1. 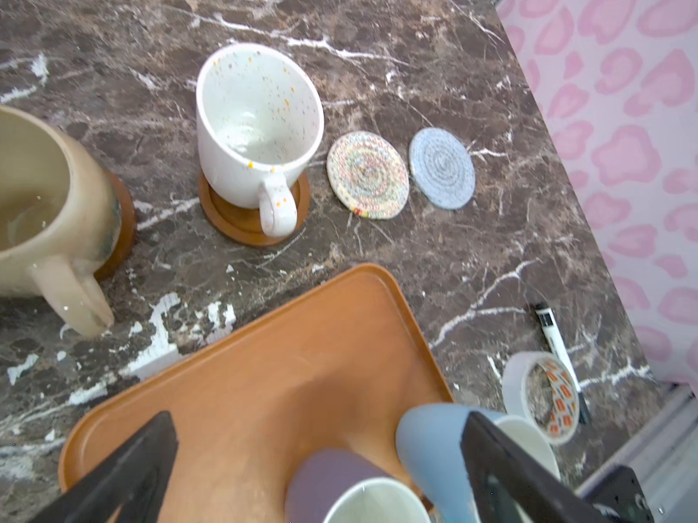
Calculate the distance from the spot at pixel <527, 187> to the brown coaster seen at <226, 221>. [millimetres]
445mm
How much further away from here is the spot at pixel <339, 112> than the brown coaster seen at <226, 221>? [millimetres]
99mm
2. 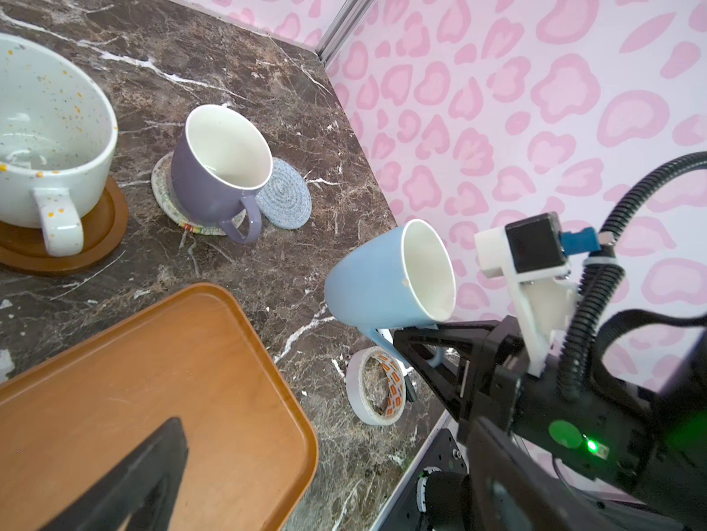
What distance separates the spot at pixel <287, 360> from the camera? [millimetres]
340mm
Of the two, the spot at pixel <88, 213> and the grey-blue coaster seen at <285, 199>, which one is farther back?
the grey-blue coaster seen at <285, 199>
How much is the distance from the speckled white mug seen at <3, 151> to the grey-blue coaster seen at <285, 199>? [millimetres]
274mm
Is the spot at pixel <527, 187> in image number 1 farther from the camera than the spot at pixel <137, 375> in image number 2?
yes
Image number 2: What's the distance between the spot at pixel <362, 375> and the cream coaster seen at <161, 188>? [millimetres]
310mm
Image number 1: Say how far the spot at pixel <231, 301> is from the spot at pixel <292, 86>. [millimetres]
178mm
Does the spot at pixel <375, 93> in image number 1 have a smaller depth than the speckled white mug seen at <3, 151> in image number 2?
no
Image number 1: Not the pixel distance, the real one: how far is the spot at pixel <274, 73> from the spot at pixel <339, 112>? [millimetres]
150mm
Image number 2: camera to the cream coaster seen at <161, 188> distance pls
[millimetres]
298mm
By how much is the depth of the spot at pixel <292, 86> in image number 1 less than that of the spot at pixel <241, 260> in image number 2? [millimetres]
116mm
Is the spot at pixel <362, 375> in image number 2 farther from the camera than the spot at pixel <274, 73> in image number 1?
yes
